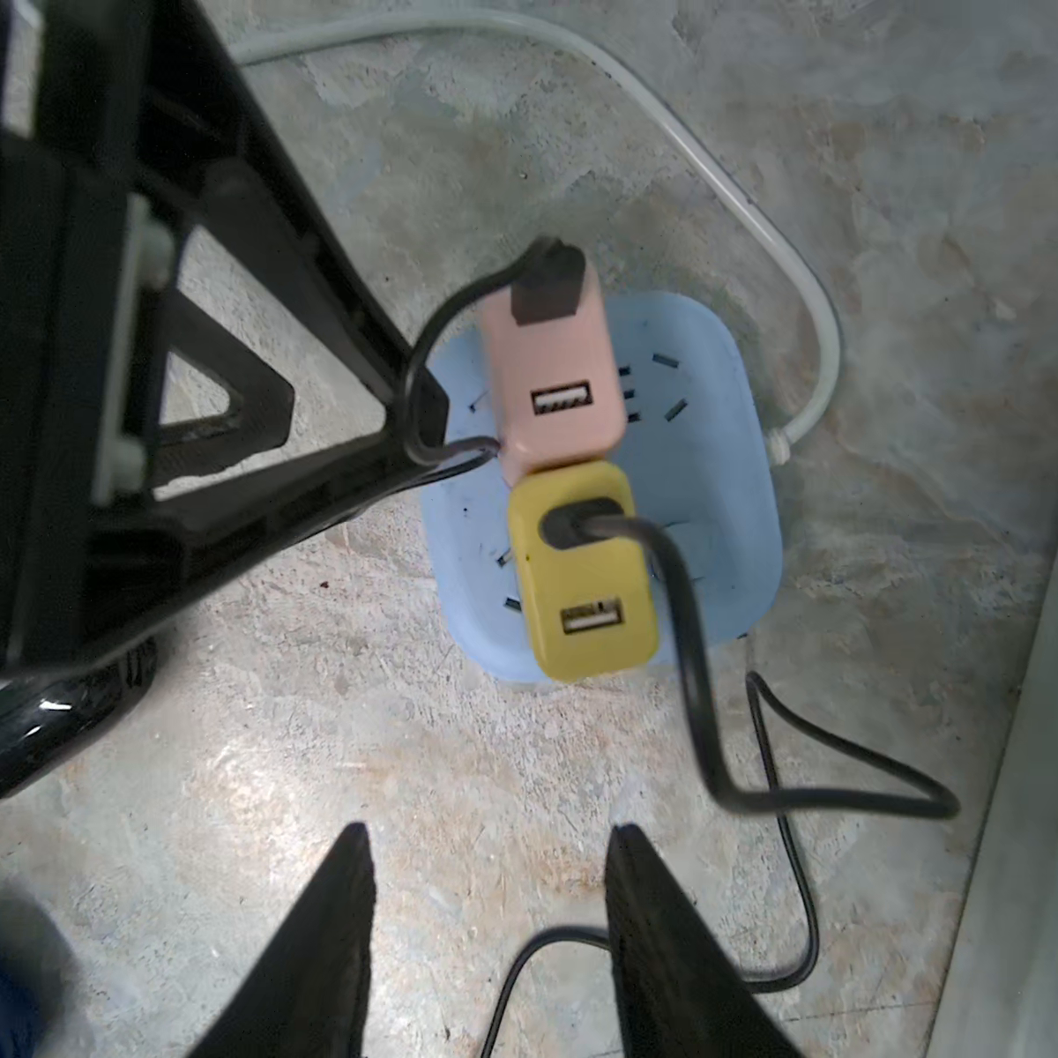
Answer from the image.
Question: Estimate the pink adapter located at (561, 413)'s real width, not how big it looks in the image. Answer in a sentence.
Answer: The true width of the pink adapter located at (561, 413) is 2.5 cm.

Question: How much is the distance from the pink adapter located at (561, 413) to the yellow adapter located at (590, 614)? Answer in a sentence.
Answer: The actual distance between the pink adapter located at (561, 413) and the yellow adapter located at (590, 614) is close to 3.8 cm.

